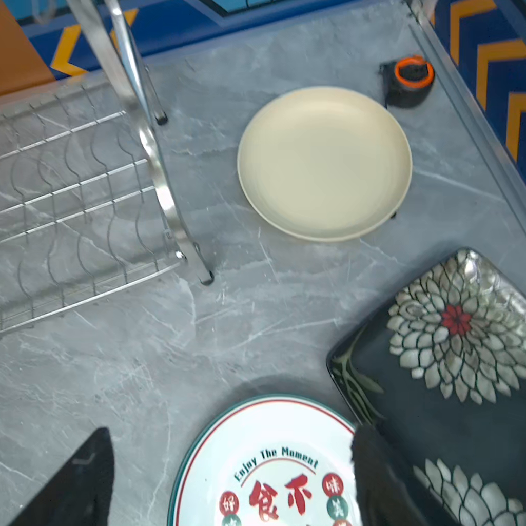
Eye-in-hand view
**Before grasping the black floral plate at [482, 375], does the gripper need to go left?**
no

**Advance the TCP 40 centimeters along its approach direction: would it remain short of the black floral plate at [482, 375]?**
no

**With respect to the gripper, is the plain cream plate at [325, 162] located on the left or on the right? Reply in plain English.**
Right, I think.

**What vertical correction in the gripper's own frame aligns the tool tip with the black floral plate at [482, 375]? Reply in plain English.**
The gripper should go 15.7 centimeters down.

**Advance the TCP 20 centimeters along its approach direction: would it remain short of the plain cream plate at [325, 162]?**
yes

